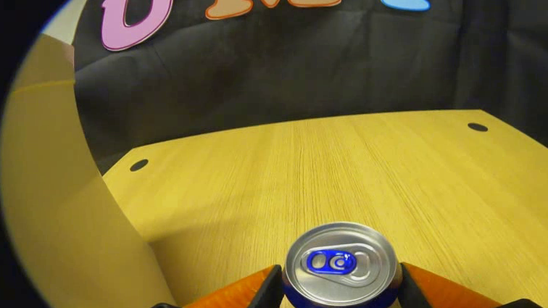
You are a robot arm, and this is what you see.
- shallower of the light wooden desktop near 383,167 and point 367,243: Point 367,243
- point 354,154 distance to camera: 15 inches
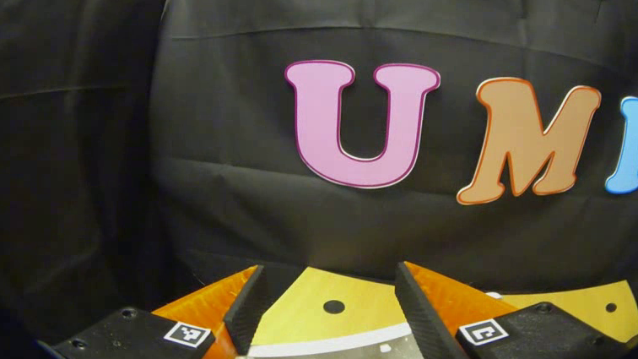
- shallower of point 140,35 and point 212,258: Point 140,35
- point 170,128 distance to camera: 26 inches
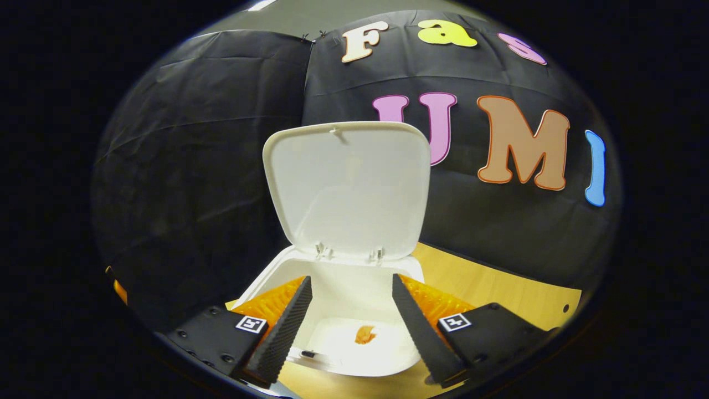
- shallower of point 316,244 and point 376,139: Point 376,139
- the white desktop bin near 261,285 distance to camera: 8 inches
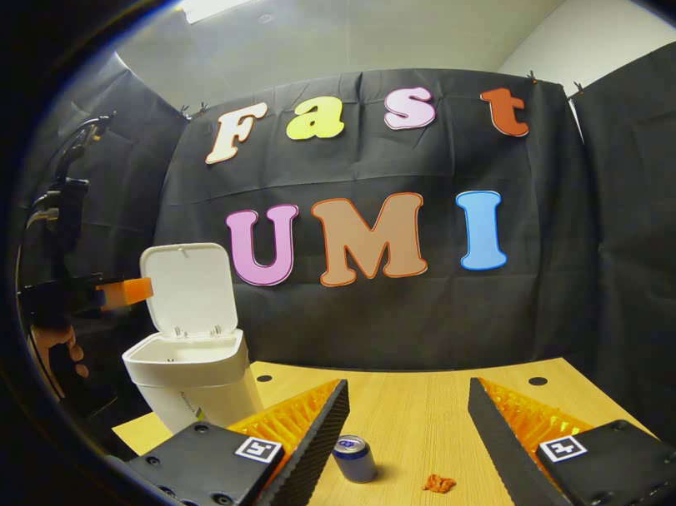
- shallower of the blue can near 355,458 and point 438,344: The blue can near 355,458
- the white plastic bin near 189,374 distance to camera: 11 inches
